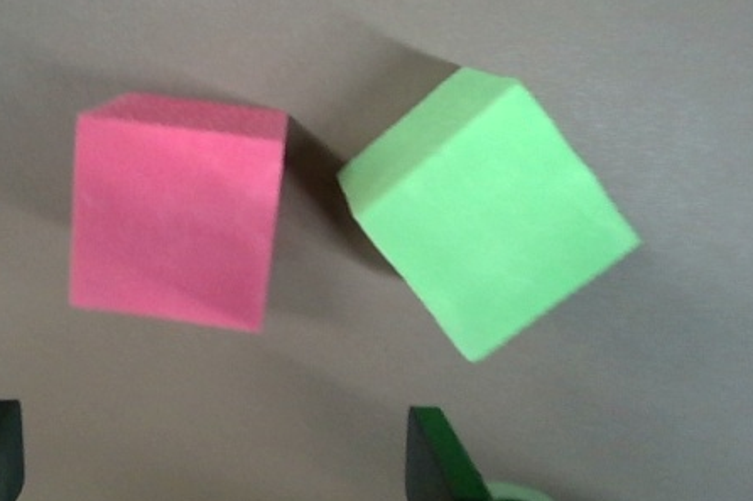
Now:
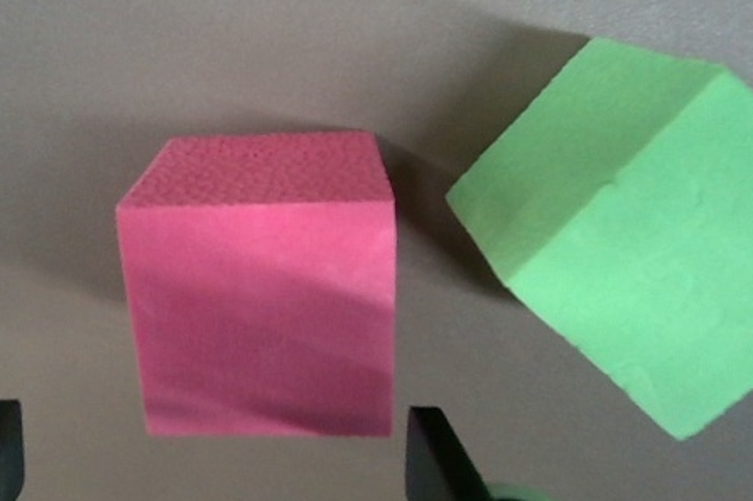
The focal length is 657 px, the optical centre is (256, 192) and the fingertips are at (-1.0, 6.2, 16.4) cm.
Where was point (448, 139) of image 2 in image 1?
[345, 129]
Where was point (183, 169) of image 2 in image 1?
[134, 107]
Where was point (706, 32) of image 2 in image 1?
[546, 78]
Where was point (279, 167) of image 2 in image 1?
[207, 116]
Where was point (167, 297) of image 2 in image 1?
[105, 192]
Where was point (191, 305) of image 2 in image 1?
[122, 200]
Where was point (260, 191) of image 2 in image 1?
[188, 123]
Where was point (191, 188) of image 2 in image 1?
[137, 115]
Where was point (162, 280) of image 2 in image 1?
[103, 178]
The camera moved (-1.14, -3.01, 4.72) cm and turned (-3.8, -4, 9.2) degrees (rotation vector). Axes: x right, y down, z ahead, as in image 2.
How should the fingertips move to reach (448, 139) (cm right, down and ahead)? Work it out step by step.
In image 1: (345, 129)
Lens distortion: small
With the camera's turn undone = (345, 129) rotated by (3.8, 4, -9.2) degrees = (378, 66)
Parallax in y = 66 - 139 = -73 px
Pixels from centre = 66 - 192 = -126 px
Depth = (focal length * move down - pixels from centre * move ahead) / parallax = (657 * (-3.01) - (-126) * 4.72) / (-73) = (-1977.57 - (-594.72)) / (-73) = -1382.85 / (-73) = 18.9 cm
Right of the camera = (x - centre x) * depth / focal length = (448 - 256) * 18.9 / 657 = 5.5 cm
Down from the camera = (y - centre y) * depth / focal length = (139 - 192) * 18.9 / 657 = -1.5 cm
Offset = (right, down, depth) - fingertips = (5.5, -1.5, 18.9) - (-1.0, 6.2, 16.4) = (6.5, -7.7, 2.5) cm
Between the fingers? no
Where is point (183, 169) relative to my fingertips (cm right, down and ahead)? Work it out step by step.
In image 1: (134, 107)
Lens distortion: small
With the camera's turn undone = (134, 107) rotated by (3.8, 4, -9.2) degrees = (164, 81)
Parallax in y = 81 - 169 = -88 px
Pixels from centre = 81 - 192 = -111 px
Depth = (focal length * move down - pixels from centre * move ahead) / parallax = (657 * (-3.01) - (-111) * 4.72) / (-88) = (-1977.57 - (-523.92)) / (-88) = -1453.65 / (-88) = 16.5 cm
Right of the camera = (x - centre x) * depth / focal length = (183 - 256) * 16.5 / 657 = -1.8 cm
Down from the camera = (y - centre y) * depth / focal length = (169 - 192) * 16.5 / 657 = -0.6 cm
Offset = (right, down, depth) - fingertips = (-1.8, -0.6, 16.5) - (-1.0, 6.2, 16.4) = (-0.8, -6.8, 0.1) cm
Between the fingers? no
